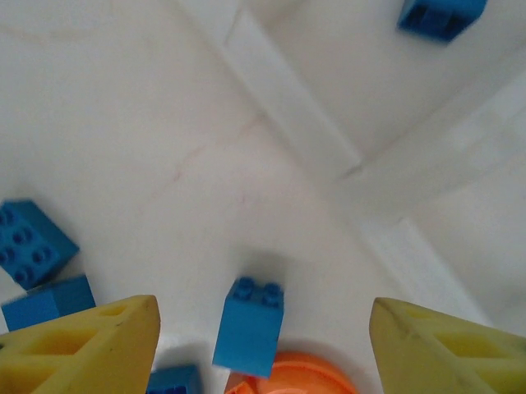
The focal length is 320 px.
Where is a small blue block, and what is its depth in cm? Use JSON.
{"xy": [248, 329], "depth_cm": 16.9}
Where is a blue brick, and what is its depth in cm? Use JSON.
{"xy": [440, 16], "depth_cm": 16.6}
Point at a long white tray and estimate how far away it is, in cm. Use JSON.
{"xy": [283, 102], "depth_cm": 15.6}
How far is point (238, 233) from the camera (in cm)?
19.9
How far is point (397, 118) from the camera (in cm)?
18.8
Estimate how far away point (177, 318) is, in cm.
20.4
